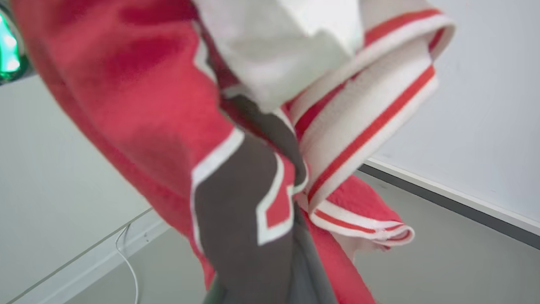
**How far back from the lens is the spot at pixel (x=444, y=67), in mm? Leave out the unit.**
497

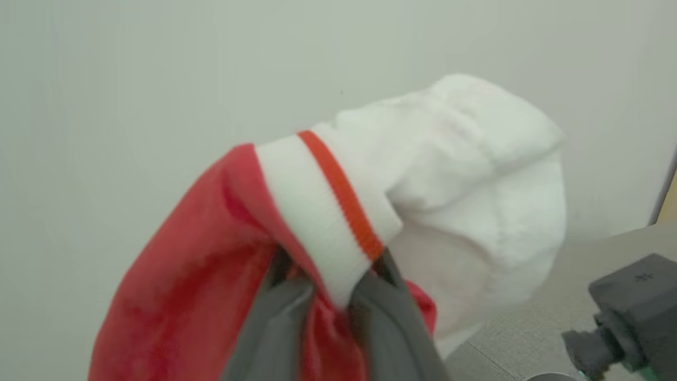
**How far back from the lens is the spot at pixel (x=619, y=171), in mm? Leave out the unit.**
1296

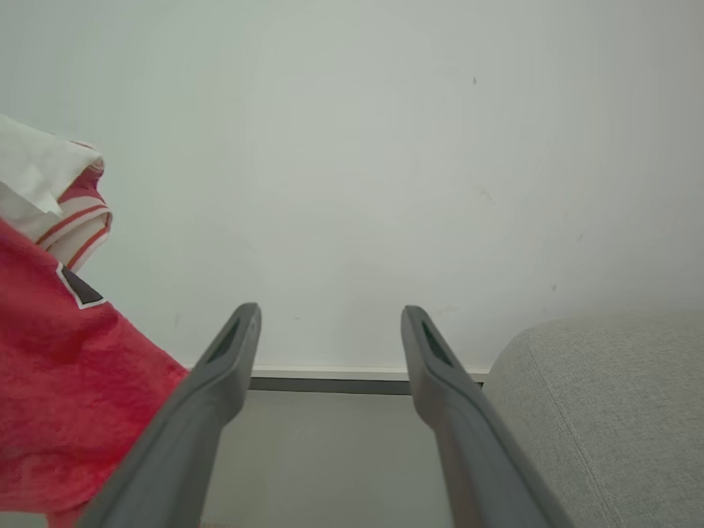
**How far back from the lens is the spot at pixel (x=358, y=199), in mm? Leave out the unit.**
612

